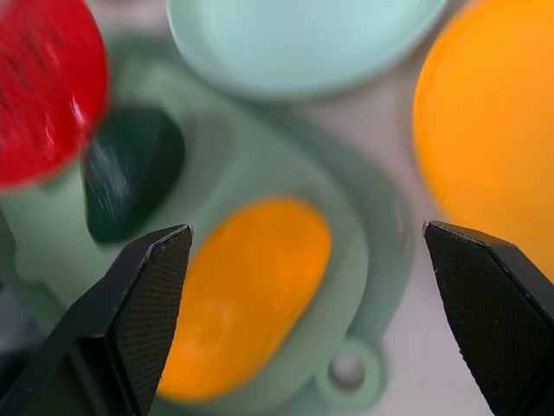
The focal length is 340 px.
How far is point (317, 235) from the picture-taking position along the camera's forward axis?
160 mm

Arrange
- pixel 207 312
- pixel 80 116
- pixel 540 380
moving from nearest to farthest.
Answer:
pixel 540 380 → pixel 207 312 → pixel 80 116

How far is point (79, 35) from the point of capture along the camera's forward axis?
0.22 meters

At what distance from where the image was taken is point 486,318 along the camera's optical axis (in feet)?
0.23

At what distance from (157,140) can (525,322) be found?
0.18m

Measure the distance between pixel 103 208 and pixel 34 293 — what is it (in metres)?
0.10

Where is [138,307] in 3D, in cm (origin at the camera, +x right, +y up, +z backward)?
(-2.5, -1.9, -6.4)

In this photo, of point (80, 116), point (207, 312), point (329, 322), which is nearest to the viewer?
point (207, 312)

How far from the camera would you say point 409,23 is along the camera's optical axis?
0.677 feet

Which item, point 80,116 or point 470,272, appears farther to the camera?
point 80,116

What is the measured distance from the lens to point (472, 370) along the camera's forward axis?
7.7cm

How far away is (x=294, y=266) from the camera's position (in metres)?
0.15

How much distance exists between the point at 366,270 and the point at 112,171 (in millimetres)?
151

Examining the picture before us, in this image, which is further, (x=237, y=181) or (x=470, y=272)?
(x=237, y=181)

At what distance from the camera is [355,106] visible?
21.4 centimetres

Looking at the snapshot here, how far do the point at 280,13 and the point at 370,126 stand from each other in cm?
11.3

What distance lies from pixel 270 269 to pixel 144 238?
0.08m

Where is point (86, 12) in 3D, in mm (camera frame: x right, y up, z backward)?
(-120, 126, -217)

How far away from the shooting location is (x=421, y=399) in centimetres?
16.7

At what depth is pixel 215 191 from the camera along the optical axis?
8.67 inches

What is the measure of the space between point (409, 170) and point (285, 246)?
9.3 cm

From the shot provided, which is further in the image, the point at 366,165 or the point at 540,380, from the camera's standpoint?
the point at 366,165

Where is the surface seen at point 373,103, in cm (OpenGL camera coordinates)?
(6.2, 6.5, -21.1)
